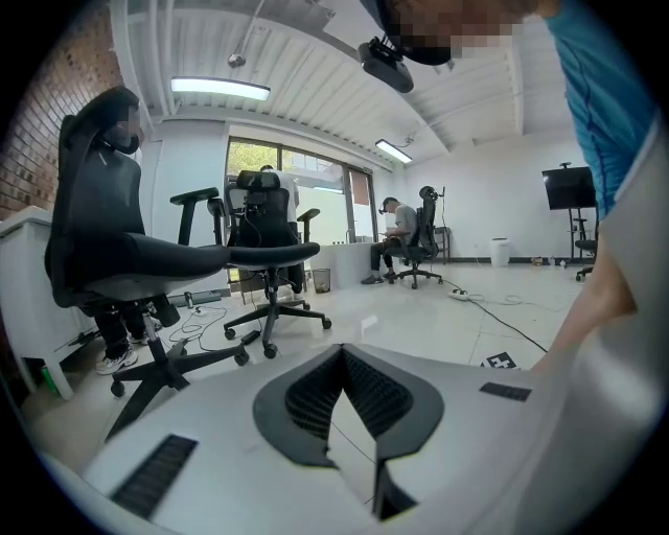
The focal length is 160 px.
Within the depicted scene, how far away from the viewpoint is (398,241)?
1828 millimetres

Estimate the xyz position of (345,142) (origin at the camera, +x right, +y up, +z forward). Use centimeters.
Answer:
(19.2, 261.4, 293.9)

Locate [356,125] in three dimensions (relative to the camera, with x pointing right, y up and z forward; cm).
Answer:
(39.4, 265.8, 247.8)

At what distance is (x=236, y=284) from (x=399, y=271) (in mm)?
2551

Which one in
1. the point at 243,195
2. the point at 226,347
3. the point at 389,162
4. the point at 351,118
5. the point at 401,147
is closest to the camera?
the point at 226,347

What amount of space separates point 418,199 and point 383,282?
117.69 inches

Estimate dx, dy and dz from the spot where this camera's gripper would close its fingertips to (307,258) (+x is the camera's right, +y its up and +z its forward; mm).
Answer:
(-165, 77, 741)

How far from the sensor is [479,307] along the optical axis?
35.22 inches

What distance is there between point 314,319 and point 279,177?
122.8cm

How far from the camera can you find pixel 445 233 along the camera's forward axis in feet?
10.390

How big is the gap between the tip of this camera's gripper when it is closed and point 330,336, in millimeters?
818

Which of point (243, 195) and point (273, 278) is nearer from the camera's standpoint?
point (273, 278)

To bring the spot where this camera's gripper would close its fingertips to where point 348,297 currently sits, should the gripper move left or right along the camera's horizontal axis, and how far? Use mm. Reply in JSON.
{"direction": "right", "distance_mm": 114}

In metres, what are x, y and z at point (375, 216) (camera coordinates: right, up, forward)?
(1.036, 1.221, 4.020)

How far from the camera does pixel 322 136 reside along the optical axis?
8.563 feet

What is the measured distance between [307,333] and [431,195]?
1876 millimetres

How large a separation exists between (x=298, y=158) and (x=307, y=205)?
1.024 metres

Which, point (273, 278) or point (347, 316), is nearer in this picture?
point (273, 278)

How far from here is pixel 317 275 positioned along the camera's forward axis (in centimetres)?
186.8

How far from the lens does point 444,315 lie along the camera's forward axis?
0.915 meters

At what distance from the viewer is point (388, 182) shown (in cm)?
393.3

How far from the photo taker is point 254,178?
110.6 cm

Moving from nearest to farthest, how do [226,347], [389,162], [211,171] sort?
[226,347] → [211,171] → [389,162]

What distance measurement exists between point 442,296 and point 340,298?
983 mm

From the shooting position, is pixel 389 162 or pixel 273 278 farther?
pixel 389 162

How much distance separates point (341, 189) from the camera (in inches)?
135.52

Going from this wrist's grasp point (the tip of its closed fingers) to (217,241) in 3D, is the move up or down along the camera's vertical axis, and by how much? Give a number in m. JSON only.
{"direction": "up", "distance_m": 0.168}
